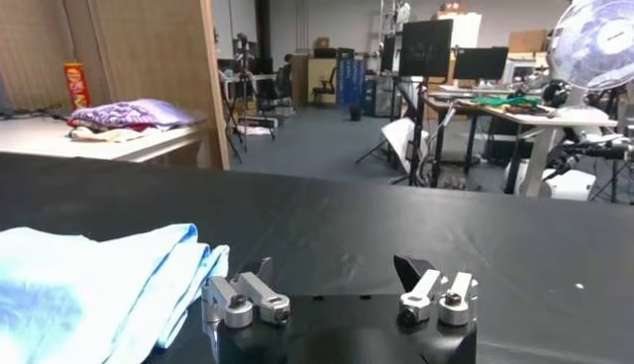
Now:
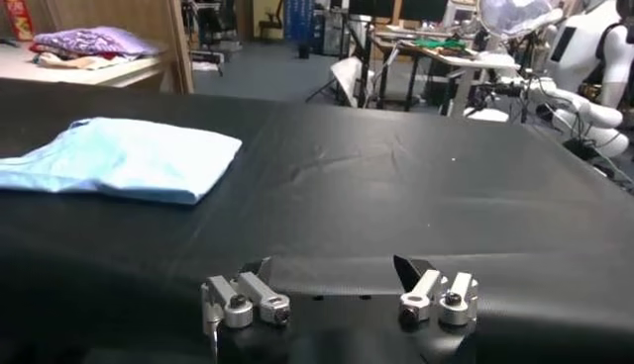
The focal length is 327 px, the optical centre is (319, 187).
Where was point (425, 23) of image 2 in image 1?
[482, 81]
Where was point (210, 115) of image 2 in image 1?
[215, 199]
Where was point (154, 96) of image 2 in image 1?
[166, 172]
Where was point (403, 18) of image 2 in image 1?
[457, 77]
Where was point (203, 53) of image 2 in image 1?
[258, 119]
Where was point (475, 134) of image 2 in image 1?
[600, 230]
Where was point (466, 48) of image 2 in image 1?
[538, 105]
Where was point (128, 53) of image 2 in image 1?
[161, 124]
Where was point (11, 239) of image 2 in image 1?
out of view
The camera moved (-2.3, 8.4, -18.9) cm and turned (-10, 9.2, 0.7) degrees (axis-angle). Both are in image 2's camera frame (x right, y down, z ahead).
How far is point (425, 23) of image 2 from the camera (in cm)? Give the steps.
In image 1: (482, 81)
Lens distortion: small
Corrected for the turn = (482, 81) rotated by (10, -9.2, -0.7) degrees = (428, 21)
Parallax in x = 428 − 425 = 3 px, too small to triangulate
Depth ≈ 376.2 cm
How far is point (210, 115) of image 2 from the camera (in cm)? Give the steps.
In image 1: (215, 199)
Lens distortion: small
Corrected for the turn = (215, 199) rotated by (10, -9.2, -0.7) degrees = (152, 142)
Parallax in x = 152 − 210 = -58 px
Pixels from centre = 152 − 319 = -167 px
Depth = (focal length × move right − pixels from centre × move ahead) / parallax = (327 × (-2.3) − (-167) × (-18.9)) / (-58) = (-752.1 − 3156.3) / (-58) = -3908.4 / (-58) = 67.4 cm
